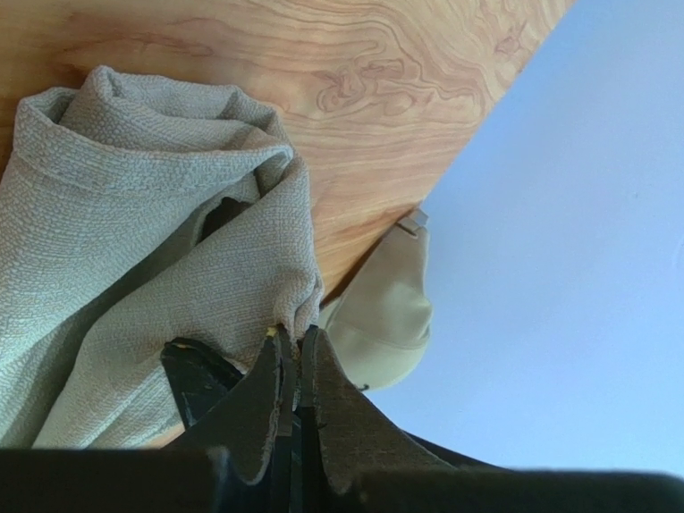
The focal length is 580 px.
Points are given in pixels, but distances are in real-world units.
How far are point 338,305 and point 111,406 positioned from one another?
410 millimetres

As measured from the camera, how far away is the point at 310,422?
83 mm

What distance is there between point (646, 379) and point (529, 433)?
5.62 inches

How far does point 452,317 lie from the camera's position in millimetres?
700

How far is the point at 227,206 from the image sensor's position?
158 millimetres

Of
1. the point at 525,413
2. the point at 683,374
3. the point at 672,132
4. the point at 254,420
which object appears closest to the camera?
the point at 254,420

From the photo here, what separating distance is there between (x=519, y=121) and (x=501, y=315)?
220mm

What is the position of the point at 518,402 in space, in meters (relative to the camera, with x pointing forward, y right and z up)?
(0.705, 0.208, -0.174)

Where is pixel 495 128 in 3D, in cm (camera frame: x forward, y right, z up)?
(63.4, 16.3, 13.7)

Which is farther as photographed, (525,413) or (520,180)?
(525,413)

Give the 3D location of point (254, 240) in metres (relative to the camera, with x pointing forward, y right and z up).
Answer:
(0.153, -0.023, 0.004)

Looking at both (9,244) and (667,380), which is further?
(667,380)

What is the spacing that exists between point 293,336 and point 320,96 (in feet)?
0.41

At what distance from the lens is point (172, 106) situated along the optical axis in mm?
138

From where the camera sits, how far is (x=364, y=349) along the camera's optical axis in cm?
56.3

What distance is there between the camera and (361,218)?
44.9 centimetres

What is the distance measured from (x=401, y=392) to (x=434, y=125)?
0.41m

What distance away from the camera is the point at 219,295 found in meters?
0.15

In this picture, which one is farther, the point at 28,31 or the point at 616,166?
the point at 616,166

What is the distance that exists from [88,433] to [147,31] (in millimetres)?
110

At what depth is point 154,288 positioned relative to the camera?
0.506 ft

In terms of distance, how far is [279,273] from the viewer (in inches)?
6.03

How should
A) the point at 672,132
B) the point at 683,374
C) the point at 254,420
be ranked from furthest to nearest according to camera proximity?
the point at 683,374 > the point at 672,132 > the point at 254,420
